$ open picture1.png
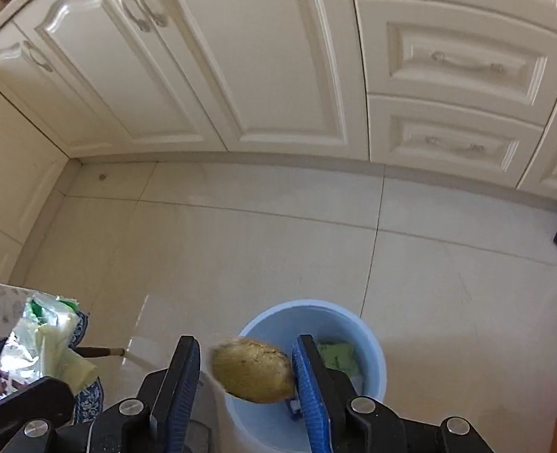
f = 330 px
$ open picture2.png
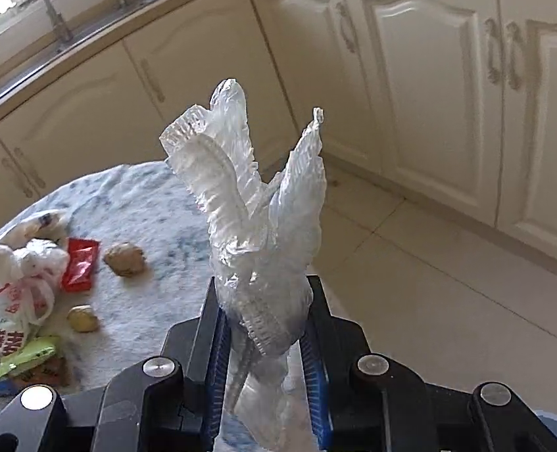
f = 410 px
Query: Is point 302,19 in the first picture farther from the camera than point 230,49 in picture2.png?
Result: no
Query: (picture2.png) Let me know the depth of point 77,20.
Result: 128.6 cm
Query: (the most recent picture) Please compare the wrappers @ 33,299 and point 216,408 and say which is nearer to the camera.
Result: point 216,408
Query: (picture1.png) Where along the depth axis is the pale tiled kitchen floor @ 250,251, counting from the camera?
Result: 86.0 cm
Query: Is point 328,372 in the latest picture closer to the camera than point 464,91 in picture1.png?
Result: yes
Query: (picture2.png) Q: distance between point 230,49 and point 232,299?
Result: 121.2 cm
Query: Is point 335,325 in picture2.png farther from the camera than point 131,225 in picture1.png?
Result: no
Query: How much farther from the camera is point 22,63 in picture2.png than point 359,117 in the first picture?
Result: 51.0 cm
